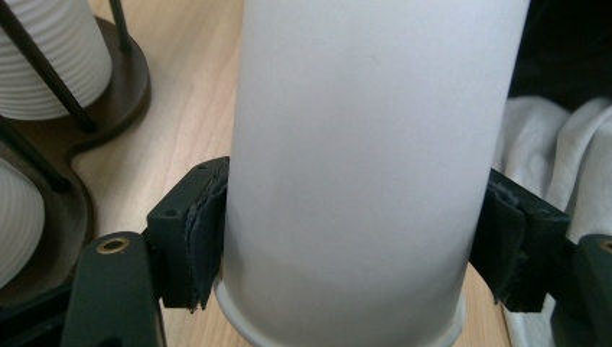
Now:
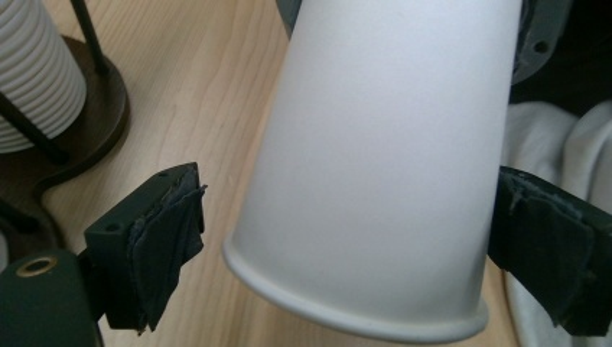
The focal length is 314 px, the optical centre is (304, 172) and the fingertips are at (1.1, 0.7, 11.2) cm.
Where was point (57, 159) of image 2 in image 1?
[86, 128]
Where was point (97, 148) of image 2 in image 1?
[121, 119]
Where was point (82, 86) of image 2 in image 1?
[109, 61]
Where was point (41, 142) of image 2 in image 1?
[75, 110]
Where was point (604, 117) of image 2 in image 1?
[594, 112]
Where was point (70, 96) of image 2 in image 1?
[99, 69]
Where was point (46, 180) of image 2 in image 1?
[76, 146]
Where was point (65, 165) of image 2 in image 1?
[93, 133]
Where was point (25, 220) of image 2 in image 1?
[59, 180]
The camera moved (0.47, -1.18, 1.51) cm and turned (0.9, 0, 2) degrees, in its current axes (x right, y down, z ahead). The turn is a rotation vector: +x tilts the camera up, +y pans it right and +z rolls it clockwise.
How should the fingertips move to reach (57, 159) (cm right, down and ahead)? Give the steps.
Same point in image 1: (86, 128)
Lens distortion: small
Without the rotation = (86, 128) rotated by (-0.9, 0, -2) degrees = (85, 141)
Shift in x = 85 − 57 = 28 px
Pixels from centre = 85 − 304 = -219 px
Depth = (focal length × move right − pixels from centre × move ahead) ÷ shift = (314 × 0.47 − (-219) × 1.51) ÷ 28 = (147.58 − (-330.69)) ÷ 28 = 478.27 ÷ 28 = 17.1 cm
Right of the camera ≈ -13.7 cm
Down from the camera ≈ -0.7 cm
From the fingertips = (right, down, depth) − fingertips = (-13.7, -0.7, 17.1) − (1.1, 0.7, 11.2) = (-14.8, -1.4, 5.9) cm
Between the fingers? no
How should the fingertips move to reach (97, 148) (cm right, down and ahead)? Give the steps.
Same point in image 1: (121, 119)
Lens distortion: small
Without the rotation = (121, 119) rotated by (-0.9, 0, -2) degrees = (120, 130)
Shift in x = 120 − 97 = 23 px
Pixels from centre = 120 − 304 = -184 px
Depth = (focal length × move right − pixels from centre × move ahead) ÷ shift = (314 × 0.47 − (-184) × 1.51) ÷ 23 = (147.58 − (-277.84)) ÷ 23 = 425.42 ÷ 23 = 18.5 cm
Right of the camera = (x − centre x) × depth ÷ focal length = (97 − 304) × 18.5 ÷ 314 = -12.2 cm
Down from the camera = (y − centre y) × depth ÷ focal length = (148 − 172) × 18.5 ÷ 314 = -1.4 cm
From the fingertips = (right, down, depth) − fingertips = (-12.2, -1.4, 18.5) − (1.1, 0.7, 11.2) = (-13.3, -2.1, 7.3) cm
Between the fingers? no
